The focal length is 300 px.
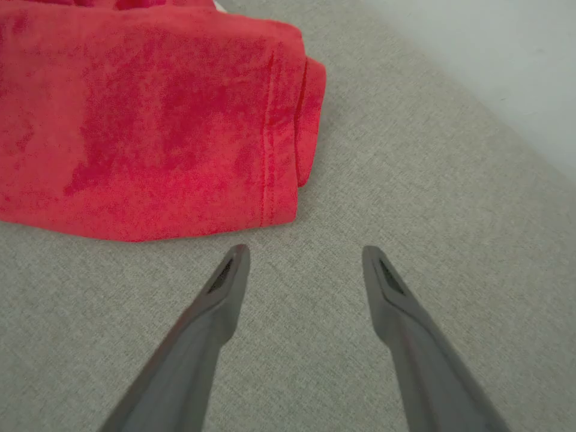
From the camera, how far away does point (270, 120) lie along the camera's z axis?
0.568 feet

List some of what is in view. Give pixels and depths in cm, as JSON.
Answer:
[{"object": "stitched hem", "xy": [268, 150], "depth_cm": 17.3}]

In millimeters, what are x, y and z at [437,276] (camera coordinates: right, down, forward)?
(94, 38, 180)

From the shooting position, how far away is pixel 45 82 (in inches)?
6.26

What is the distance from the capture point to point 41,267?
162 mm

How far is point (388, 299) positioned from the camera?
78mm

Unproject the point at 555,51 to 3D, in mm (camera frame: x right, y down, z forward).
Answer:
(251, -155, 249)

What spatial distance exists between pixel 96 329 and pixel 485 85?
1.387 feet

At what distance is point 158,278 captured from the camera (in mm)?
164

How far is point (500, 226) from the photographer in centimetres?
19.7

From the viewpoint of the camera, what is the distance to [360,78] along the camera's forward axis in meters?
0.219

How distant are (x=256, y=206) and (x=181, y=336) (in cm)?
10.4

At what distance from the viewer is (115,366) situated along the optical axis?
154 millimetres

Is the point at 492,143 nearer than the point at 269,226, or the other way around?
the point at 269,226

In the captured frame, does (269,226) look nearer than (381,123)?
Yes

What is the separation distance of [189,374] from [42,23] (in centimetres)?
19.2

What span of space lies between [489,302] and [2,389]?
0.281 metres

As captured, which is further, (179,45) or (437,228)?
(437,228)
